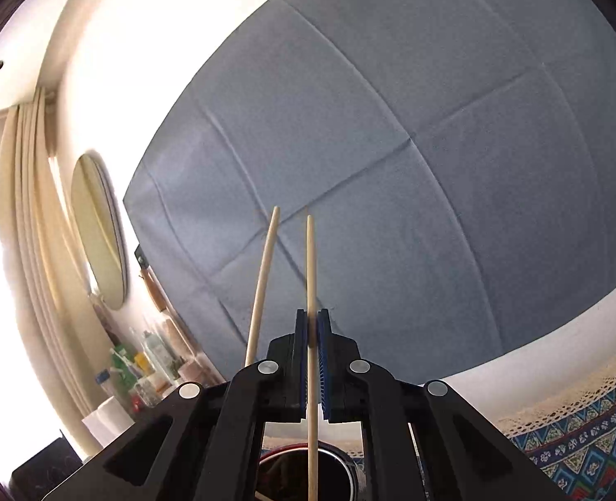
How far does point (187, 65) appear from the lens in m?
0.325

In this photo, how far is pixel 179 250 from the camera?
1.504 feet

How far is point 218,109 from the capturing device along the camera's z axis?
1.067 ft

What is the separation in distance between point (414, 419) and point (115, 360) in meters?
1.140

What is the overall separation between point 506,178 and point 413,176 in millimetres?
108

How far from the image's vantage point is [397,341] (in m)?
0.313

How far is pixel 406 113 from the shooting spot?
0.228 meters

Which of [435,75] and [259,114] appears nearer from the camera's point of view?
[435,75]

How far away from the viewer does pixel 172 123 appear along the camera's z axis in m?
0.374

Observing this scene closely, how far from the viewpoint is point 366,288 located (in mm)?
309

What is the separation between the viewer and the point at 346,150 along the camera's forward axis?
0.270 metres

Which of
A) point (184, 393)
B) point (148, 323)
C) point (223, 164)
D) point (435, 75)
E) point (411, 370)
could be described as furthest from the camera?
point (148, 323)

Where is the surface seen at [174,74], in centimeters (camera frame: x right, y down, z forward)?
(-25.1, -33.3, 34.3)

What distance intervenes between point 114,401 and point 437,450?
2.141 feet

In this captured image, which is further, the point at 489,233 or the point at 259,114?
the point at 259,114

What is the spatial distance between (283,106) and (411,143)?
16.4 centimetres

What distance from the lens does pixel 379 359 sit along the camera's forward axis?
0.334m

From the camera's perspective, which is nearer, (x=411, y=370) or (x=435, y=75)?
(x=435, y=75)

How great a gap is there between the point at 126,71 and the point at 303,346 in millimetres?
750

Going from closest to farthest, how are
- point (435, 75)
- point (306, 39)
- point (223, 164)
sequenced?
point (435, 75)
point (306, 39)
point (223, 164)

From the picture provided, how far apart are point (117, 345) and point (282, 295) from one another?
3.356ft

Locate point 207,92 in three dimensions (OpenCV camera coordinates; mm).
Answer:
(-160, -253, 325)

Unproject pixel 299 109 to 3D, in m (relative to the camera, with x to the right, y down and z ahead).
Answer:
(-0.010, -0.174, 0.277)
